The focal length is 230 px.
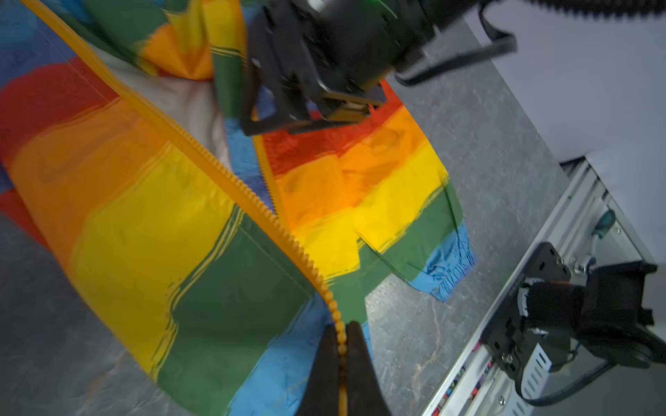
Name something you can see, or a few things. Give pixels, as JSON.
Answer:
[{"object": "orange-yellow zipper band", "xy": [252, 201]}]

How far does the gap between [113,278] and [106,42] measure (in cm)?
19.6

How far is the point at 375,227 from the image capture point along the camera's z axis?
0.929 feet

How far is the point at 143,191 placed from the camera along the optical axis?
15.5cm

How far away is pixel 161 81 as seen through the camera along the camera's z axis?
228 mm

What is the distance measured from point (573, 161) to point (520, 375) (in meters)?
0.392

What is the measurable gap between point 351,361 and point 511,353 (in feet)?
1.188

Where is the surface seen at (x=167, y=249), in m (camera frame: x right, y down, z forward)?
(-0.108, 0.027, 0.149)

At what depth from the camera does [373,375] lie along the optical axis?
0.064 meters

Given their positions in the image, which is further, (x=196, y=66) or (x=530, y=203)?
(x=530, y=203)

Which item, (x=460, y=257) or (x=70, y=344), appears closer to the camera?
(x=70, y=344)

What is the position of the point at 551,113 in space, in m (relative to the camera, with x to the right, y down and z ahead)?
(0.407, -0.159, 0.441)

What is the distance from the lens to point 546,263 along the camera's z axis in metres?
0.363

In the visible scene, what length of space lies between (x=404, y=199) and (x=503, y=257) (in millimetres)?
185

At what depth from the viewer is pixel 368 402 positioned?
0.055 meters

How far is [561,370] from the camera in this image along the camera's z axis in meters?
0.344

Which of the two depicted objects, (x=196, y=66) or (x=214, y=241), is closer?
(x=214, y=241)

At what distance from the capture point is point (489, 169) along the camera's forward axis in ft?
1.230
